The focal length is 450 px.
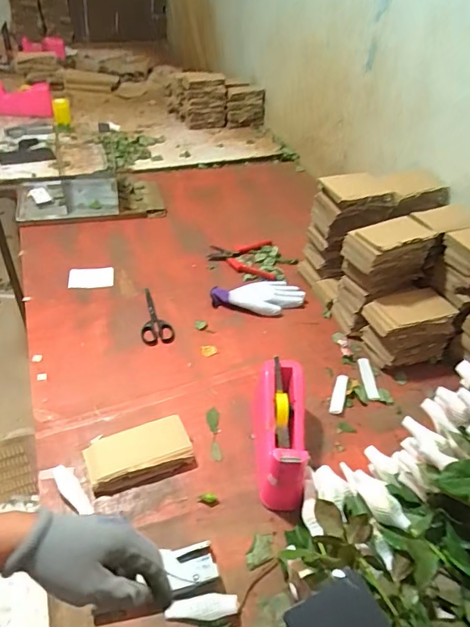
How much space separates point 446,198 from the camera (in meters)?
0.998

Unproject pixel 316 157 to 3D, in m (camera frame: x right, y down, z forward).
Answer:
(0.272, -0.521, 1.493)

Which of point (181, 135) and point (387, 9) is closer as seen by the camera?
point (387, 9)

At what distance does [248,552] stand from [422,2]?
44.90 inches

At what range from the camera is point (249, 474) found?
689 millimetres

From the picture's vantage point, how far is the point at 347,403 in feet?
2.642

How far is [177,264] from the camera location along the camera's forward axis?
42.42 inches

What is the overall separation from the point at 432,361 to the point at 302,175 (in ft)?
2.784

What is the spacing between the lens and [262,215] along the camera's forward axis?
4.449 feet

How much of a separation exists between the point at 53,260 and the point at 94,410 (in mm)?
496

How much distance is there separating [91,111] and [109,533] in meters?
1.739

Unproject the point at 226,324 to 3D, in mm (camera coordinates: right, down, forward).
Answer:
(-17, 24, 947)

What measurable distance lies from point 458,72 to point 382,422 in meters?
0.773

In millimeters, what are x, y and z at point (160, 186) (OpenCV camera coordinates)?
(-215, -367, 1297)

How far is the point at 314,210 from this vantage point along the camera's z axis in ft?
3.203

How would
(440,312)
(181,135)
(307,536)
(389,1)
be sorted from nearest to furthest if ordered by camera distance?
(307,536)
(440,312)
(389,1)
(181,135)

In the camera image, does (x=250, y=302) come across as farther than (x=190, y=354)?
Yes

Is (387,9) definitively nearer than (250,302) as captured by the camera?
No

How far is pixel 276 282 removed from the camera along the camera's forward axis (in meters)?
1.026

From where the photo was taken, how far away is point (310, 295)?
102.5 cm

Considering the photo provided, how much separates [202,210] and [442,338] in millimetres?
735

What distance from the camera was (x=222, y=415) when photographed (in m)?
0.779

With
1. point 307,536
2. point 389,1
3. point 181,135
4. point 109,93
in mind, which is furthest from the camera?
point 109,93
